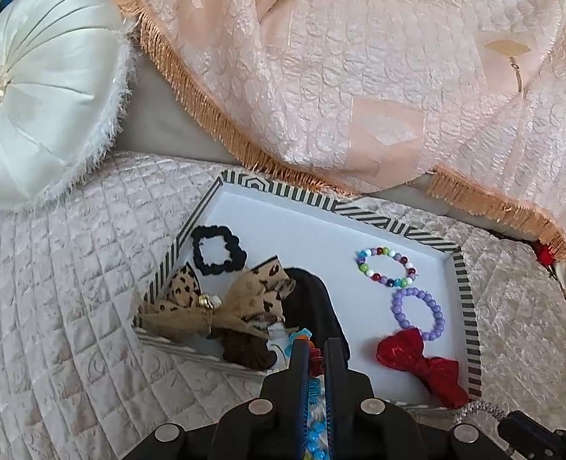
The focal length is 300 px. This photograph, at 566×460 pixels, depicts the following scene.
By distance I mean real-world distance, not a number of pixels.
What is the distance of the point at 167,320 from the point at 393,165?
32.8 cm

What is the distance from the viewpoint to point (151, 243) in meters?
0.33

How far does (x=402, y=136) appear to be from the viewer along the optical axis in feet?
1.18

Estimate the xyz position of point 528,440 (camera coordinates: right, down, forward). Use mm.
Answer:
(161, 135, 111)

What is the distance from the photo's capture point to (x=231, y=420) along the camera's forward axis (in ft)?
0.21

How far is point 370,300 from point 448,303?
0.365ft

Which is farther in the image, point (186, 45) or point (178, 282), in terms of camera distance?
point (186, 45)

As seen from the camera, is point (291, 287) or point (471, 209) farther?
point (471, 209)

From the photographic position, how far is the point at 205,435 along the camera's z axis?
0.06 metres

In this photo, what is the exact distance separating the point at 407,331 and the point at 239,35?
1.227 ft

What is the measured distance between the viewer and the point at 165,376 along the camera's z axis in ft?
0.74

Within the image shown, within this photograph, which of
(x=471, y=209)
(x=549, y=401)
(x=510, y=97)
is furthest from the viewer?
(x=471, y=209)

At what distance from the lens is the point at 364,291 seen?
1.046 feet

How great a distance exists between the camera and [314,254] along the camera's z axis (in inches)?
13.54

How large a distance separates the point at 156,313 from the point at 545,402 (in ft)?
1.57

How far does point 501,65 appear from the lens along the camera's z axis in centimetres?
30.7

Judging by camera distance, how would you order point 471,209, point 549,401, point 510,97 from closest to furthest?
point 549,401 → point 510,97 → point 471,209

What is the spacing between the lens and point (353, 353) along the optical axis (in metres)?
0.27

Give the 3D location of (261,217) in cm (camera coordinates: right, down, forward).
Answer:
(-2.6, -1.6, 37.0)

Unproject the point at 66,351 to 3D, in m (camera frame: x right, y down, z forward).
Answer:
(-0.214, 0.105, 0.218)

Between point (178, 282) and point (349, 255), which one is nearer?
point (178, 282)

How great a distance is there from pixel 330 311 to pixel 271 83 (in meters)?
0.26

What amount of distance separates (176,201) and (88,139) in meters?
0.15
